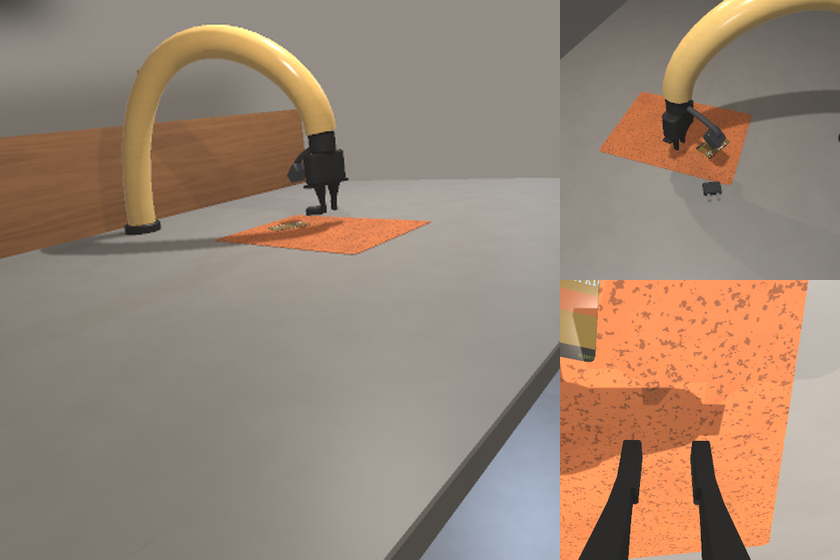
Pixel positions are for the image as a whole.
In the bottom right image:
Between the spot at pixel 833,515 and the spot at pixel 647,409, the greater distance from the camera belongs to the spot at pixel 833,515.
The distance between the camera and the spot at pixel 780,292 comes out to 98 millimetres.
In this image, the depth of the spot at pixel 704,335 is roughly 106 millimetres.
